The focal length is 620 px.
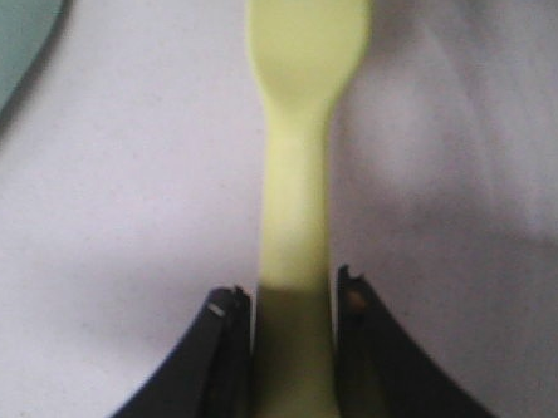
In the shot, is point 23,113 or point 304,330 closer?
point 304,330

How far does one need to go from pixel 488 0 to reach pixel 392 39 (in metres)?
0.022

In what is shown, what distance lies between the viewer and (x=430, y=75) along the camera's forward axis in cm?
13.9

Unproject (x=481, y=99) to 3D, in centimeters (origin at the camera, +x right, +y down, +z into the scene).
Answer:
(4.6, -2.5, 13.8)

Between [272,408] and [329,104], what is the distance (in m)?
0.062

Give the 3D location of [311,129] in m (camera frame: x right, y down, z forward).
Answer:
(0.006, -0.015, 0.118)

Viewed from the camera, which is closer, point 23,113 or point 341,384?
point 341,384

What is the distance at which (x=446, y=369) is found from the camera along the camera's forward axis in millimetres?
145

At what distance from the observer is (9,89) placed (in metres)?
0.142

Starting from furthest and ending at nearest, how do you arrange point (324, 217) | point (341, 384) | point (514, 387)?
point (514, 387), point (324, 217), point (341, 384)

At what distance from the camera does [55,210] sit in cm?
15.3

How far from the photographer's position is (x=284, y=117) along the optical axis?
0.119 meters

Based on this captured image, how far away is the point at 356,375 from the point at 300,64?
63mm

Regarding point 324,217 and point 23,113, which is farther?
point 23,113

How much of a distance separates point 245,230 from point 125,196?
0.100ft

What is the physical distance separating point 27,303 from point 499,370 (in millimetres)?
113

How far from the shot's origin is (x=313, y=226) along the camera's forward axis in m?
0.116

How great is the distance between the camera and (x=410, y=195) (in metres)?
0.144

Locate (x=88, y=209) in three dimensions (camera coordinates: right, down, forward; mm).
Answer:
(-47, 0, 152)

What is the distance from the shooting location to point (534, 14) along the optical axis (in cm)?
13.4

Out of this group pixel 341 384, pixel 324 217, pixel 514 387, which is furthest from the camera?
pixel 514 387

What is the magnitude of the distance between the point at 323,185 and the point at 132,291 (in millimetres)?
62

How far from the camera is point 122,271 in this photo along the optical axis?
0.153 meters
